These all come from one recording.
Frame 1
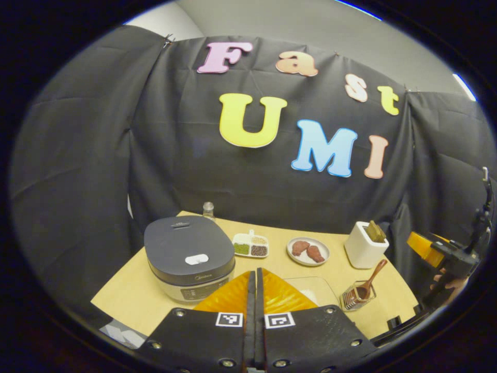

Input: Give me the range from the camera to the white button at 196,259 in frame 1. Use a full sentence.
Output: The camera sees the white button at 196,259 in frame 1 at a depth of 343 mm.
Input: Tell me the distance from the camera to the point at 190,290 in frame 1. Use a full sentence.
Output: From the lens, the point at 190,290 in frame 1 is about 310 mm away.
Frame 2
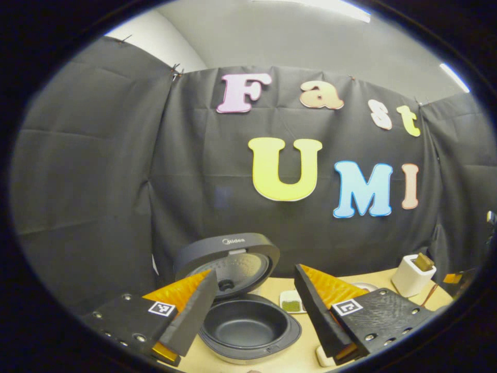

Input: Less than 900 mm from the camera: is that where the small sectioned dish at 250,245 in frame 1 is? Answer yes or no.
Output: yes
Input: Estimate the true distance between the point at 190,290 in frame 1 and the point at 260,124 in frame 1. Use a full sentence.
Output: A string stretched from the point at 190,290 in frame 1 to the point at 260,124 in frame 1 would measure 861 mm.
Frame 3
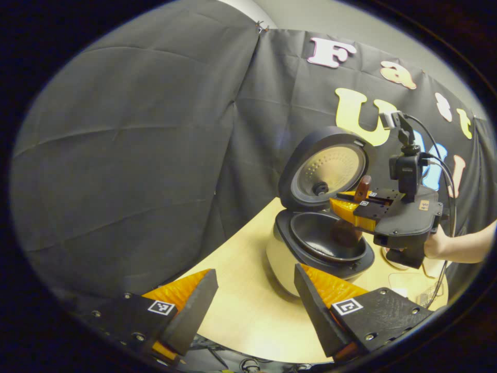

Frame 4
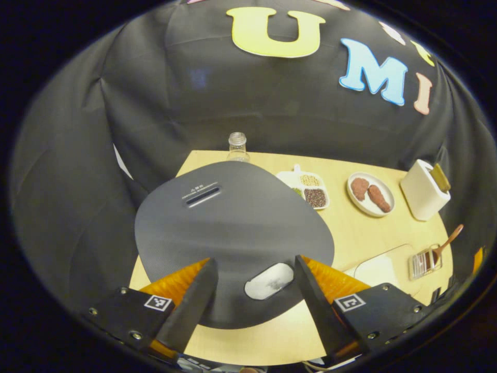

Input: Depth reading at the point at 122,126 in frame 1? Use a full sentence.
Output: The distance between the camera and the point at 122,126 in frame 1 comes out to 696 mm.
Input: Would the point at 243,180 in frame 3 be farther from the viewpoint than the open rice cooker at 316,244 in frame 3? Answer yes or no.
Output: yes
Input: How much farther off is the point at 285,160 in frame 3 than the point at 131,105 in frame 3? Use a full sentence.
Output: The depth offset of the point at 285,160 in frame 3 relative to the point at 131,105 in frame 3 is 475 mm.
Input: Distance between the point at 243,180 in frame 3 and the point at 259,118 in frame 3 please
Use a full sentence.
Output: The straight-line distance between the point at 243,180 in frame 3 and the point at 259,118 in frame 3 is 422 mm.
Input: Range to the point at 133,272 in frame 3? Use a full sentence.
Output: The image puts the point at 133,272 in frame 3 at a depth of 574 mm.
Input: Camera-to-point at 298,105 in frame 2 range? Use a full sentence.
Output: From where the picture was taken, the point at 298,105 in frame 2 is about 785 mm away.
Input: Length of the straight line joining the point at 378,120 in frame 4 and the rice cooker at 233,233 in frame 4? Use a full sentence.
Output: The point at 378,120 in frame 4 and the rice cooker at 233,233 in frame 4 sit about 795 mm from each other.
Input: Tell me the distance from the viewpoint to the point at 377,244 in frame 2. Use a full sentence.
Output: The camera depth at the point at 377,244 in frame 2 is 665 mm.
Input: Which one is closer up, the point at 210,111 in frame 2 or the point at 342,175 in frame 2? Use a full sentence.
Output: The point at 210,111 in frame 2 and the point at 342,175 in frame 2 differ in depth, and the closer of them is the point at 342,175 in frame 2.
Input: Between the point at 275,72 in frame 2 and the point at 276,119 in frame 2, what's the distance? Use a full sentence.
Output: The distance separating the point at 275,72 in frame 2 and the point at 276,119 in frame 2 is roughly 443 mm.
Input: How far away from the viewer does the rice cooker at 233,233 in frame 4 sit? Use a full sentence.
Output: Relative to the camera, the rice cooker at 233,233 in frame 4 sits at a depth of 190 mm.
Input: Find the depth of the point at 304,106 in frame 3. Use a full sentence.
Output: The z-distance from the camera to the point at 304,106 in frame 3 is 768 mm.
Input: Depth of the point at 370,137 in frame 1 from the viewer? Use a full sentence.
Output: Looking through the camera, the point at 370,137 in frame 1 is about 762 mm away.
